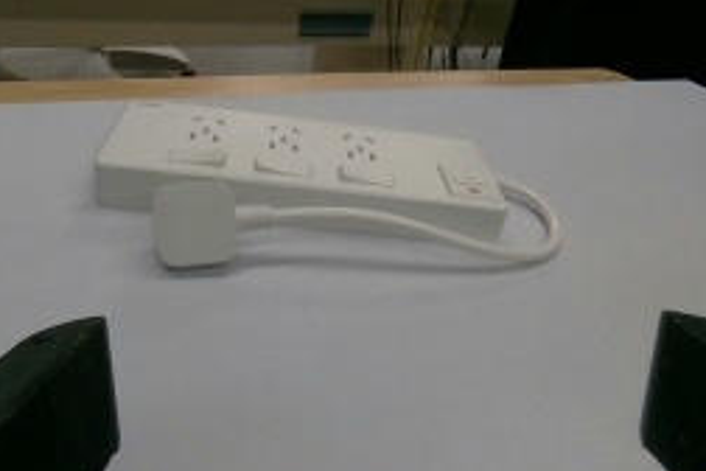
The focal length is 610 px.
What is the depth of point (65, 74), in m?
1.81
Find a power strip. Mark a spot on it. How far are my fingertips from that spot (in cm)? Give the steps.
Where the fingertips would meet: at (366, 346), depth ≈ 11.4 cm
Power strip: at (289, 161), depth ≈ 32.1 cm
Ahead = object depth − fingertip depth = 32.1 − 11.4 = 20.7 cm
Right of the fingertips ≈ -2.3 cm
Down from the fingertips ≈ -8.4 cm
Distance = √(ahead² + right² + down²) = √(20.7² + (-2.3)² + (-8.4)²) = 22.5 cm
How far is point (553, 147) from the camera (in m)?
0.46
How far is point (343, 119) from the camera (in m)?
0.45
